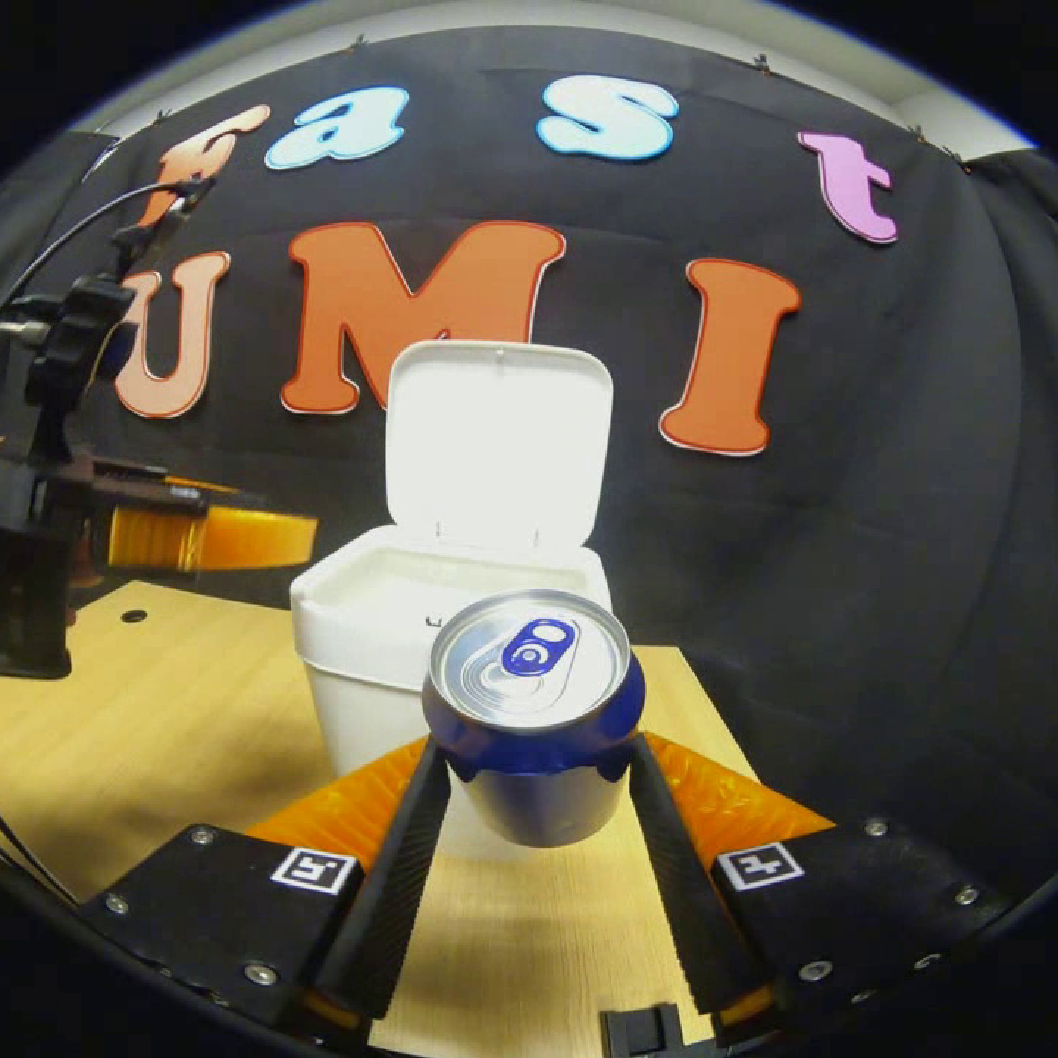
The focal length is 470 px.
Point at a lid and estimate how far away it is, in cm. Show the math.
Pixel: (498, 423)
Edges: (386, 436), (606, 452)
Size in pixels = √((606 - 386)² + (452 - 436)²) = 221 px
True size ≈ 17.9 cm
Distance = focal length · true size / size in pixels = 470 · 17.9 / 221 = 38.1 cm
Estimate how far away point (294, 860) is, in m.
0.061
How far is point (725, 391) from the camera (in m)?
0.503
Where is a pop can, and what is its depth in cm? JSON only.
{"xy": [537, 678], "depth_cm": 10.9}
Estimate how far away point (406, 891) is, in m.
0.075
